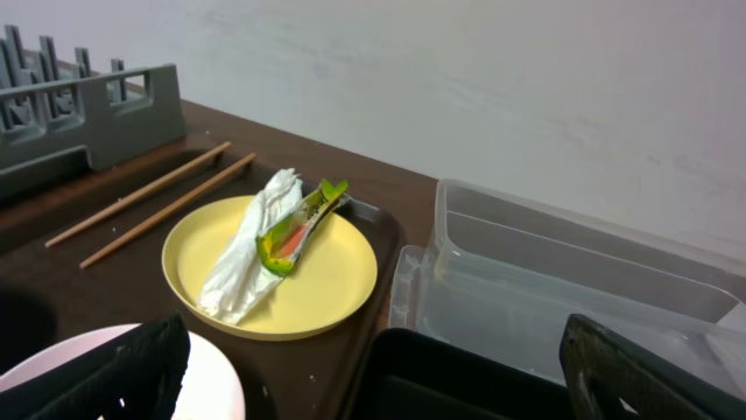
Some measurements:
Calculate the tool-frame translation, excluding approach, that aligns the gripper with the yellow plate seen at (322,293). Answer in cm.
left by 4 centimeters and down by 13 centimeters
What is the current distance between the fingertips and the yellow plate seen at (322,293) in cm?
24 centimeters
